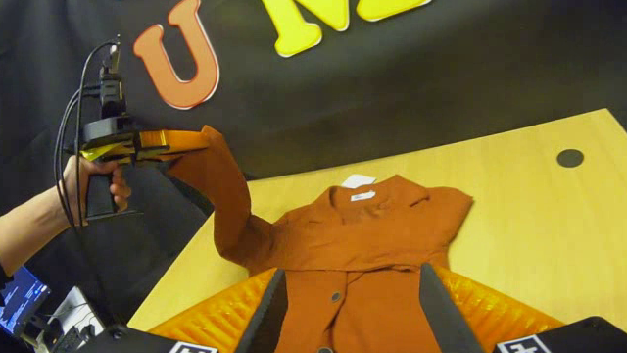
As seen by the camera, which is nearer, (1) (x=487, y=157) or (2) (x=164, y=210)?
(1) (x=487, y=157)

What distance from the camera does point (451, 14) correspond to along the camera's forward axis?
46.1 centimetres

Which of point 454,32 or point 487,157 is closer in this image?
point 454,32

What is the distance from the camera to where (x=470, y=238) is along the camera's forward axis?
17.83 inches

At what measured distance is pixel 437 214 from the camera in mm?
515

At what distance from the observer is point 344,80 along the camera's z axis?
0.640 metres

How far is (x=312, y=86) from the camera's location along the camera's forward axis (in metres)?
0.677

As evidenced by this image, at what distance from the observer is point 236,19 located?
62.8cm

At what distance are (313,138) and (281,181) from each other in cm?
21.6

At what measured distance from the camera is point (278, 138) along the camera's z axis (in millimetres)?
829

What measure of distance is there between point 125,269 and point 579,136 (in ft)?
5.545

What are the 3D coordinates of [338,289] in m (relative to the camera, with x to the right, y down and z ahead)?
(0.036, 0.214, 0.492)

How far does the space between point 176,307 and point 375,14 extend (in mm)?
838

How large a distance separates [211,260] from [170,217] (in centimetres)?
51.9

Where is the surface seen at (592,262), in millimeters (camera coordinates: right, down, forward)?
(364, 150, 285)

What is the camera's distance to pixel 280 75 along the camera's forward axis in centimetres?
68.7

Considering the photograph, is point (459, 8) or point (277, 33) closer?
point (459, 8)
